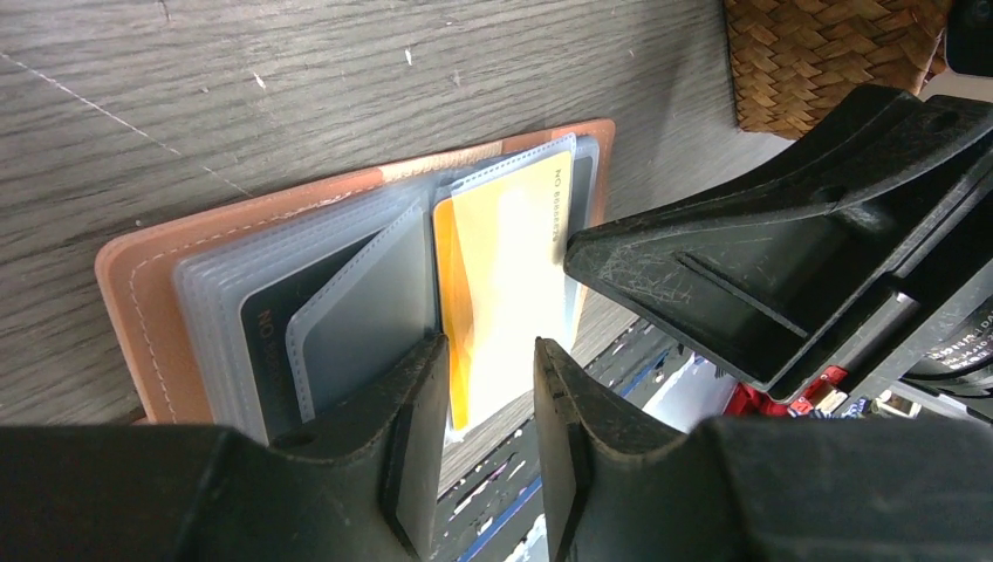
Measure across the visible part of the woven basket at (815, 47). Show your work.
Actual size ~ 8.1 cm
Edge pixels: (732, 69), (929, 69)
Apparent size = 929 - 732 = 197 px
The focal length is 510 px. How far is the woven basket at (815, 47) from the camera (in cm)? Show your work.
Depth = focal length * actual size / apparent size = 510 * 8.1 / 197 = 21.0 cm
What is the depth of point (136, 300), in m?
0.089
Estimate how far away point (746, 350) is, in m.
0.173
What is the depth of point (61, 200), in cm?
7.8
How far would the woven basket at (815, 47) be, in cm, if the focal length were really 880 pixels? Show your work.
Depth = focal length * actual size / apparent size = 880 * 8.1 / 197 = 36.2 cm
